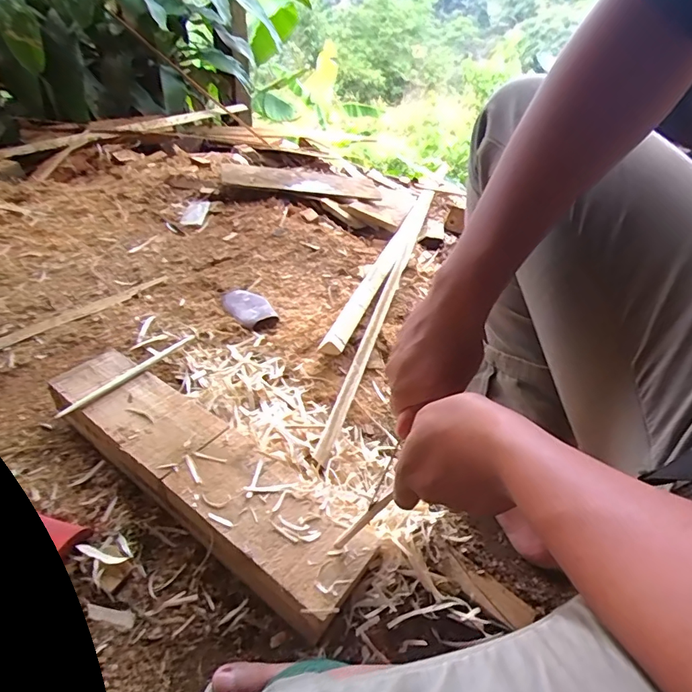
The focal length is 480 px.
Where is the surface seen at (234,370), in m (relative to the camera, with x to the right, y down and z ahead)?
(-0.151, 0.033, 0.643)

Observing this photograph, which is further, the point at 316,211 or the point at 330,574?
the point at 316,211

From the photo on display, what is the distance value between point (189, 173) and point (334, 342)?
697 millimetres

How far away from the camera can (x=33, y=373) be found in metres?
0.628

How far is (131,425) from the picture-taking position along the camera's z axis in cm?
51.4

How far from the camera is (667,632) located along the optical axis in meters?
0.143

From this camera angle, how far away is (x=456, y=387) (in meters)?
0.409

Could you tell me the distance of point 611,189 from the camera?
39.0cm

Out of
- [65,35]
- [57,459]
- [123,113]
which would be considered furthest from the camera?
[123,113]

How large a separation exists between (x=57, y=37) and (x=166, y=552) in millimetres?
1315

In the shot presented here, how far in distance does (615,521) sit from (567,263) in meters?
0.269

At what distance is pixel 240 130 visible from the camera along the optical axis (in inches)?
59.03

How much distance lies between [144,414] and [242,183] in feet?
2.284

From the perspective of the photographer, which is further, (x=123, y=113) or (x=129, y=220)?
(x=123, y=113)

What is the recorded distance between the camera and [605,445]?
0.367 metres

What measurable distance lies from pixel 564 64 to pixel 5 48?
1208 mm

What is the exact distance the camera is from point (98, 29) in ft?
3.912

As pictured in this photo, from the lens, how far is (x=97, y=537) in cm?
46.7

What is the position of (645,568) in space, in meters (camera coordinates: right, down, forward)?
(0.101, 0.075, 0.160)

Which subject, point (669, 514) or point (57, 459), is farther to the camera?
point (57, 459)

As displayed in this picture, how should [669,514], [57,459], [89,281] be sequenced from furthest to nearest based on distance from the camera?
[89,281] > [57,459] > [669,514]

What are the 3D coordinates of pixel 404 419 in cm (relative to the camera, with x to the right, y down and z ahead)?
(5.2, 6.6, 42.6)
